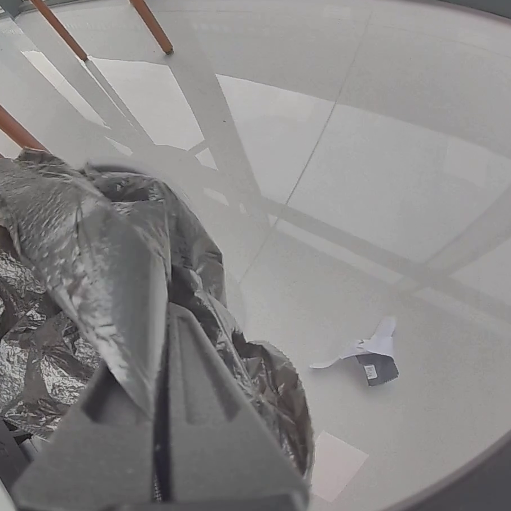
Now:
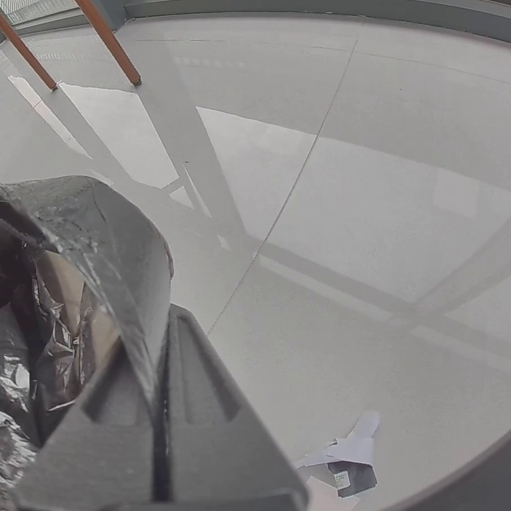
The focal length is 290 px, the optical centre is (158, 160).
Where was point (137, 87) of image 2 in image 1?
[168, 55]
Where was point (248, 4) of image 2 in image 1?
out of view
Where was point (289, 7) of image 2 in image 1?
out of view
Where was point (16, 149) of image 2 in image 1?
[54, 117]
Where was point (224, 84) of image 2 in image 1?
[252, 52]
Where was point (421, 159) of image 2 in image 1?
[425, 119]
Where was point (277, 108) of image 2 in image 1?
[301, 74]
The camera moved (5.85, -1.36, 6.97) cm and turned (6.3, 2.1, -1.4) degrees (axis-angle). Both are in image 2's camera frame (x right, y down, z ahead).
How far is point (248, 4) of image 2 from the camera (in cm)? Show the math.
Match in image 1: out of view, so can't triangulate
Depth by eye ≈ 70.5 cm
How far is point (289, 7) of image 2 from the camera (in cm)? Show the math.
Match in image 1: out of view, so can't triangulate
Depth by eye ≈ 63.7 cm
